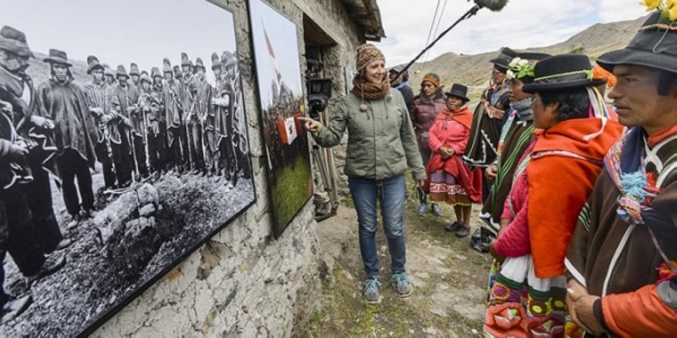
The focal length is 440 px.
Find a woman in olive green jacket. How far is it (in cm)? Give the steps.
Location: (376, 161)
Endpoints: (364, 46), (378, 299)
Size in pixels = sqrt((378 - 364)**2 + (299 - 46)**2) = 253 px
Real size ~ 160.8 cm
Depth = focal length * real size / size in pixels = 440 * 160.8 / 253 = 279.7 cm
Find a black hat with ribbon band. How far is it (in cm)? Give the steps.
Location: (562, 73)
Endpoints: (522, 87), (592, 70)
Size in pixels = sqrt((592 - 522)**2 + (87 - 70)**2) = 72 px
Real size ~ 30.5 cm
Depth = focal length * real size / size in pixels = 440 * 30.5 / 72 = 186.4 cm
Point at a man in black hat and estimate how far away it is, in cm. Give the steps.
Location: (508, 147)
Endpoints: (483, 251), (531, 53)
Size in pixels = sqrt((531 - 483)**2 + (251 - 53)**2) = 204 px
Real size ~ 107.9 cm
Depth = focal length * real size / size in pixels = 440 * 107.9 / 204 = 232.7 cm
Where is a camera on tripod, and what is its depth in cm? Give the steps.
Location: (317, 89)
Endpoints: (315, 60), (318, 120)
Size in pixels = sqrt((318 - 315)**2 + (120 - 60)**2) = 60 px
Real size ~ 44.0 cm
Depth = focal length * real size / size in pixels = 440 * 44.0 / 60 = 322.7 cm
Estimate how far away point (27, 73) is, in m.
1.084
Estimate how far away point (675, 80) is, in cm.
136.0
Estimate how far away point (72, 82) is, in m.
1.165
